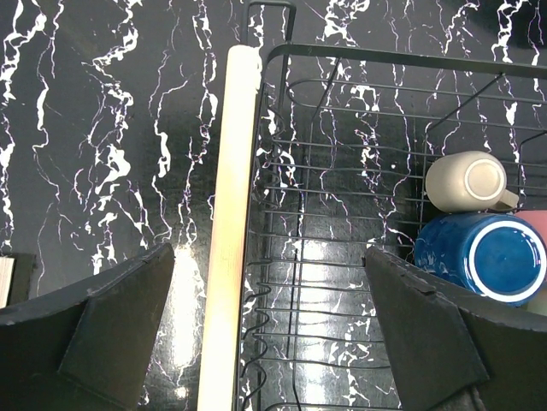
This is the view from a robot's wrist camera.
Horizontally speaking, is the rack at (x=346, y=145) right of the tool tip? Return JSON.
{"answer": true}
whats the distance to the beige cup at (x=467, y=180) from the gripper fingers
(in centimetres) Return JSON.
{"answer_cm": 25.9}
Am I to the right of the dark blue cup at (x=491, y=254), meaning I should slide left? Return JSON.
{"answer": false}
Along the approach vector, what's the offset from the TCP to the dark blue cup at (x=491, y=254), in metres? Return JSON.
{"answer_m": 0.076}
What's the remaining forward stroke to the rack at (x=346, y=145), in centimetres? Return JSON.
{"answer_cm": 23.3}
